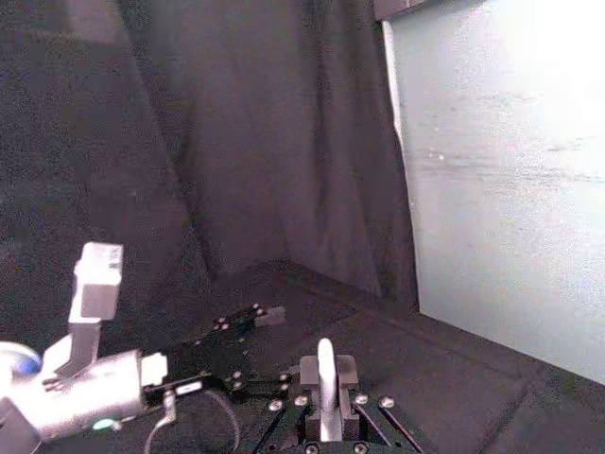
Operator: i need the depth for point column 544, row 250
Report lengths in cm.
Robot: roughly 69.1 centimeters
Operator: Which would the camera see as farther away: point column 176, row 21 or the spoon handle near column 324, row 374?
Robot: point column 176, row 21
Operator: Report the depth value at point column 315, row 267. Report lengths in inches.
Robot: roughly 36.9 inches
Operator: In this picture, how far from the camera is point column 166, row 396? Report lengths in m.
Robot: roughly 0.336 meters
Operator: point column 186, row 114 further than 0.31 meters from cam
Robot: yes
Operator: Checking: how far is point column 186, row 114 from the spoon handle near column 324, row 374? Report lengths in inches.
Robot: roughly 27.0 inches
